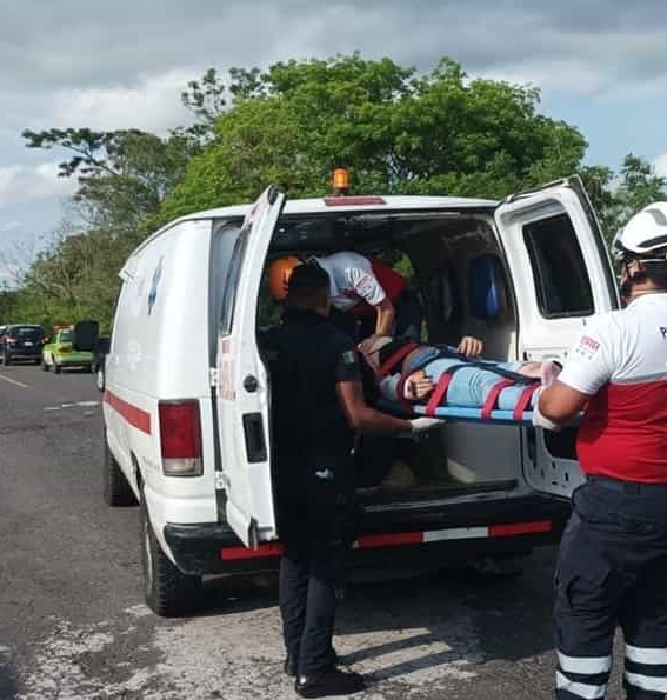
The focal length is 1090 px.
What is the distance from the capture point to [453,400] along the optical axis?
4.86 metres

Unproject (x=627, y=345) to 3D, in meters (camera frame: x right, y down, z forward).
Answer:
(0.98, -0.02, 3.61)

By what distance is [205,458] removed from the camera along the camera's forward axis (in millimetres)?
4874

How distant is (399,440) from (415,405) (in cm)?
100

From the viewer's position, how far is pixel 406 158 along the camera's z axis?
31275 millimetres

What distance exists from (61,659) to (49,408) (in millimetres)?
13917

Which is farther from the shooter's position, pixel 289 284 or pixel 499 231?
pixel 499 231

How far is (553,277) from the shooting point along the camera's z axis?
5.60 metres

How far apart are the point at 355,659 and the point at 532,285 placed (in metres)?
2.15

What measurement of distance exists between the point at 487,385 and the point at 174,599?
2.05 metres

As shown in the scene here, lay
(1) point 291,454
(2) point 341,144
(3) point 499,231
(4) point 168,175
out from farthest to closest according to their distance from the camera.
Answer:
(4) point 168,175 → (2) point 341,144 → (3) point 499,231 → (1) point 291,454

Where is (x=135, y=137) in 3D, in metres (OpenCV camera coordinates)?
(-9.19, -9.91, 50.79)

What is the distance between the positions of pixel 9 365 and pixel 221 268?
3769 centimetres

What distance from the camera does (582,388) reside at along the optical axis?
365cm

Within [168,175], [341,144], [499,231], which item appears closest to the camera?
[499,231]

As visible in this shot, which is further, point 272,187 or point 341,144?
point 341,144

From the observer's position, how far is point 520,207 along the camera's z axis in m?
5.43

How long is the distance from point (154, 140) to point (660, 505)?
1908 inches

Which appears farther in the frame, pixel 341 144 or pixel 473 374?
pixel 341 144

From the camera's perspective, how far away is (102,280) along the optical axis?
47.4 m

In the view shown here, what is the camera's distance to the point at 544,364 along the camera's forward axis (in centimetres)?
507

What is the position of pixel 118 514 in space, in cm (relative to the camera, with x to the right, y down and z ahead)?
(-172, 132, 871)

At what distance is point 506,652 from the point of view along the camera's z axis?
5.04 meters
